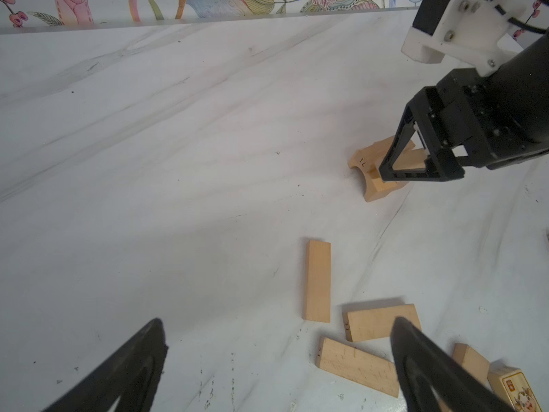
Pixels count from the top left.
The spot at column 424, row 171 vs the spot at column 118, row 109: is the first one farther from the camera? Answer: no
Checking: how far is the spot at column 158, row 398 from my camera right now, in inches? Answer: 8.0
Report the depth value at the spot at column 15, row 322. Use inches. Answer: 8.4
